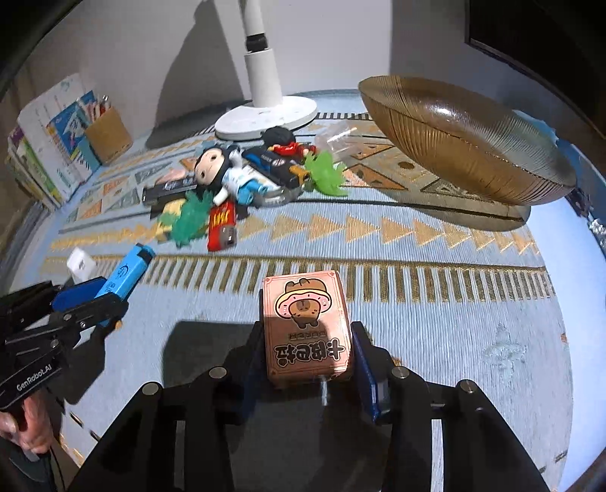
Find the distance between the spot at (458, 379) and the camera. 0.102m
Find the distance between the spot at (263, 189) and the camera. 0.171m
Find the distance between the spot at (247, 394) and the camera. 0.074m
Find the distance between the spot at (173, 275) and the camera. 0.161m
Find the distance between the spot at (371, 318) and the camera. 0.130m
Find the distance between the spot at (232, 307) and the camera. 0.142m
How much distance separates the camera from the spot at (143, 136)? 0.394m
